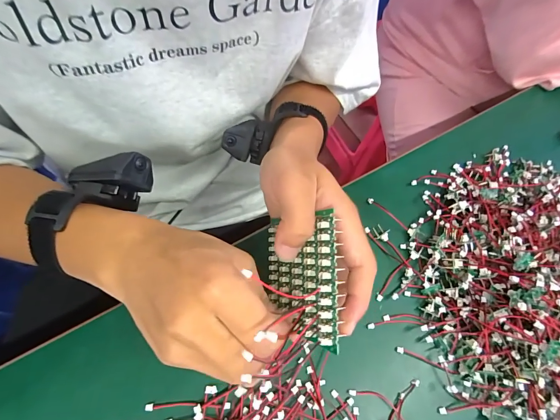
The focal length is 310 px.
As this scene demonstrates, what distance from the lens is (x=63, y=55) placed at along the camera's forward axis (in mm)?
209

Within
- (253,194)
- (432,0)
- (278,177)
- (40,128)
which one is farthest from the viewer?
(432,0)

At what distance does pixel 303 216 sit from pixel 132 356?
17.0 centimetres

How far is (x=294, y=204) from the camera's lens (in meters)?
0.186

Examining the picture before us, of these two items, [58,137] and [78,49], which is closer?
[78,49]

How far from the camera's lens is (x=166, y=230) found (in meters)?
0.199

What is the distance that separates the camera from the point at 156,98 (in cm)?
25.8

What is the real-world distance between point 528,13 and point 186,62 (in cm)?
42.0

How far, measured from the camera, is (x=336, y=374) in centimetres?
23.9

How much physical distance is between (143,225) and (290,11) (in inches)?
7.63

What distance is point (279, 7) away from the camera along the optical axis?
0.781ft

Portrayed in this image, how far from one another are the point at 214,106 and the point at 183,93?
3.1 cm

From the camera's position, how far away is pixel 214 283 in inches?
6.03

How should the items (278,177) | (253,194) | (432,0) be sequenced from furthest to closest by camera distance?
1. (432,0)
2. (253,194)
3. (278,177)

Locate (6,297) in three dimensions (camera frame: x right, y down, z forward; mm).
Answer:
(-407, 131, 459)

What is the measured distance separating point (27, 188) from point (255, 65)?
24.6 cm

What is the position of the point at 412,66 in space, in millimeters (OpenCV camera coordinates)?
(261, -283, 609)

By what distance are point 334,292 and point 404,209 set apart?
0.174 meters

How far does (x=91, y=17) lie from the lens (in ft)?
0.651

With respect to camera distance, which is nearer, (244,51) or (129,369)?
(129,369)

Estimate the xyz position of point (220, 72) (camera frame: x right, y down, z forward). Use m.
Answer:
(-0.051, -0.119, 0.268)

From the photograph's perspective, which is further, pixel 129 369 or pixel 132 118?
pixel 132 118

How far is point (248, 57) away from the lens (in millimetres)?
264
